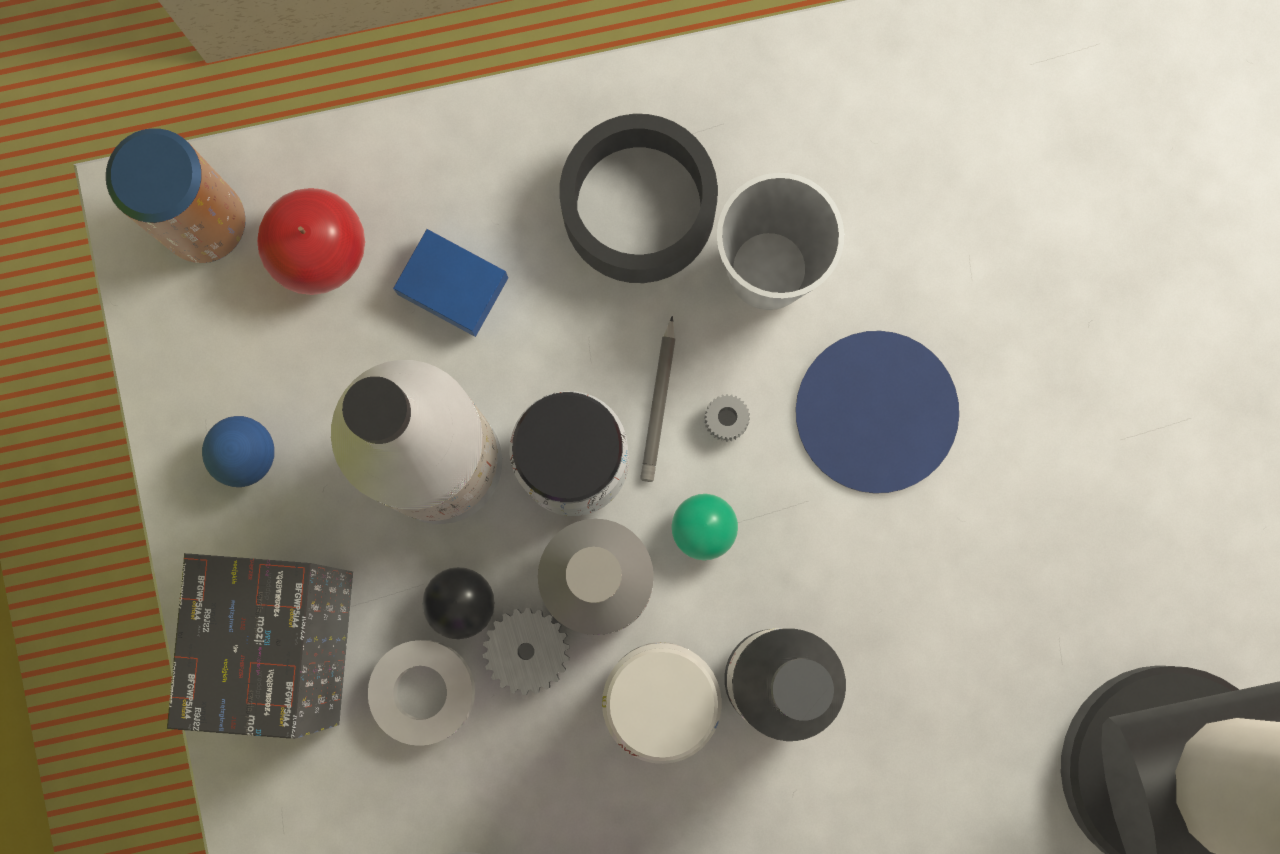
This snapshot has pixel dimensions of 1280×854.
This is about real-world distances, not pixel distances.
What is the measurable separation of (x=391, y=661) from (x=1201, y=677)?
1.562 feet

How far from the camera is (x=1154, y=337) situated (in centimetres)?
125.2

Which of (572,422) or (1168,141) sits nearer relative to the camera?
(572,422)

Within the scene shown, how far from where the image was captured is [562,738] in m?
1.229

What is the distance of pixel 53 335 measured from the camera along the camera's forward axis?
6.321ft

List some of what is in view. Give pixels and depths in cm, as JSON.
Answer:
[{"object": "bottle", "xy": [785, 683], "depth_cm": 100.3}]

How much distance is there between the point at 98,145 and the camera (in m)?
1.945

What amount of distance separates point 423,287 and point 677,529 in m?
0.211

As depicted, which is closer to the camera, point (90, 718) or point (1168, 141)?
point (1168, 141)

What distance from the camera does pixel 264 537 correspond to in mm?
1242

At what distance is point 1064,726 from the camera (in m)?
1.229

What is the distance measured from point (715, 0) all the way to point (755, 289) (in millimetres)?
877

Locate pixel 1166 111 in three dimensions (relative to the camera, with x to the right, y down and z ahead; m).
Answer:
(0.326, -0.195, 1.266)

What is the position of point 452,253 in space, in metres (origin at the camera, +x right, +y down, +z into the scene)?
(-0.113, -0.104, 1.233)

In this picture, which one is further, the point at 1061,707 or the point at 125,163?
the point at 1061,707

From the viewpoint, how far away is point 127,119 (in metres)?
1.947

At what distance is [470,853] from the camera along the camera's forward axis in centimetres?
121.5

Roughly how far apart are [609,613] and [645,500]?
0.431 ft
